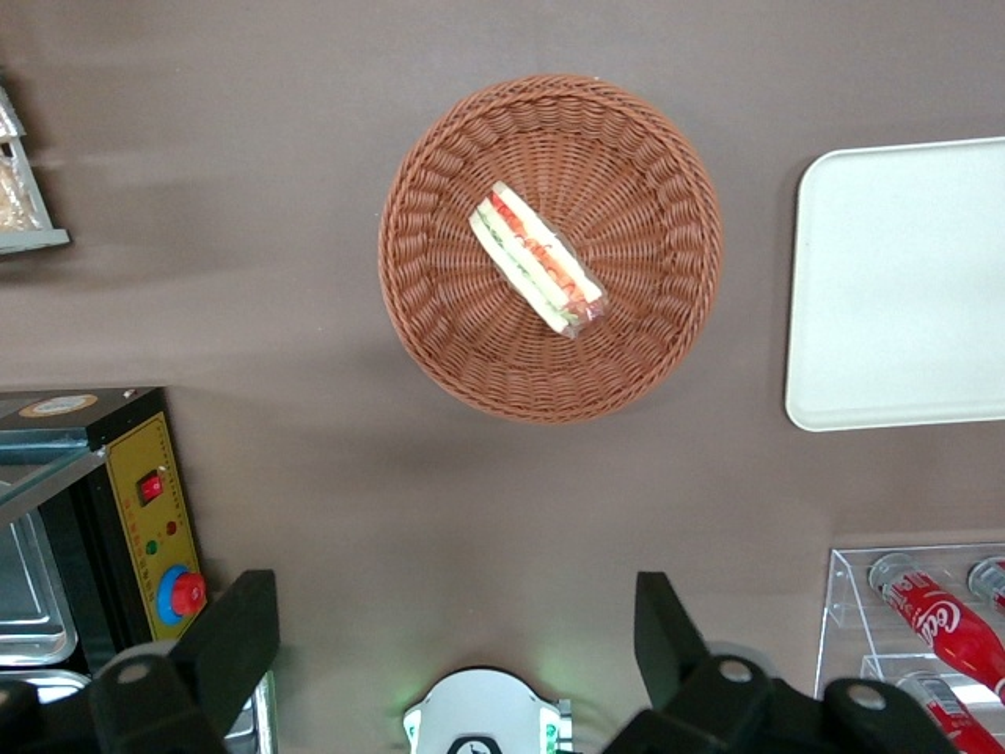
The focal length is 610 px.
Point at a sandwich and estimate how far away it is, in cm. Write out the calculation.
Pixel: (537, 259)
Edges: (509, 283), (558, 239)
Span in pixels = √((558 − 509)² + (283 − 239)²) = 66 px
Physical span ≈ 5.2 cm
Distance = focal length × physical span / span in pixels = 610 × 5.2 / 66 = 48.1 cm
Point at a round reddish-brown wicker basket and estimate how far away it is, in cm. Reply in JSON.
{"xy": [457, 335], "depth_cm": 58.2}
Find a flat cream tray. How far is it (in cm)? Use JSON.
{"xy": [903, 283], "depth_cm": 57.0}
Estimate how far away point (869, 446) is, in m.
0.622
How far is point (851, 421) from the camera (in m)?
0.610
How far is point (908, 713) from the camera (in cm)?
9.2
